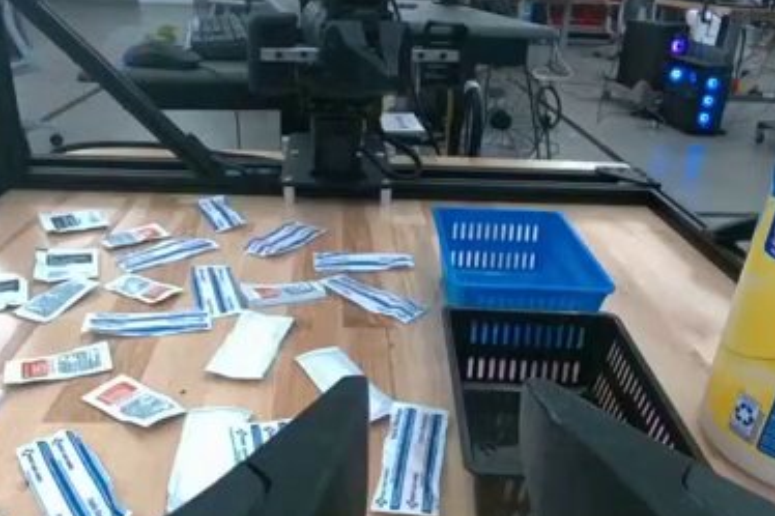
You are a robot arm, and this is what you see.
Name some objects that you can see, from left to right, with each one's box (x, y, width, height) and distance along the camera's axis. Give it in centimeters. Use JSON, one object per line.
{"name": "white red packet", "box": [4, 342, 108, 43], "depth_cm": 44.3}
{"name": "blue striped packet", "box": [83, 311, 128, 27], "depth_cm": 48.9}
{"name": "white red packet", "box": [83, 375, 103, 52], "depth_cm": 40.7}
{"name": "blue striped packet", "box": [116, 236, 104, 38], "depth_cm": 60.0}
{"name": "blue striped packet", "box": [193, 265, 52, 52], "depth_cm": 53.3}
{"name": "blue striped packet", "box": [197, 195, 50, 37], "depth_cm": 68.8}
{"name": "blue striped packet", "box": [247, 222, 78, 35], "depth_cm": 64.5}
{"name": "blue striped packet", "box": [313, 253, 101, 21], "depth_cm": 59.7}
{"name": "blue striped packet", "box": [321, 276, 106, 47], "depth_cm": 54.1}
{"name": "blue plastic basket", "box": [433, 207, 182, 106], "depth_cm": 58.7}
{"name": "black computer tower", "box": [615, 19, 73, 70], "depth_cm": 410.0}
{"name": "black computer tower", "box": [661, 56, 70, 79], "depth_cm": 399.5}

